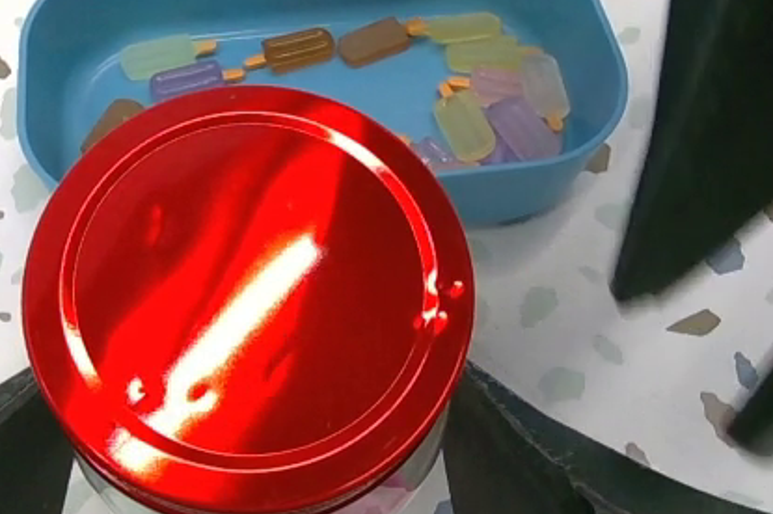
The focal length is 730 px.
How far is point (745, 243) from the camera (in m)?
0.251
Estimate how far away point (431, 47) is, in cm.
27.7
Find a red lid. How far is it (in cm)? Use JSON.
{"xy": [246, 289], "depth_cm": 9.9}
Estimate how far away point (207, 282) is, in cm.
9.9
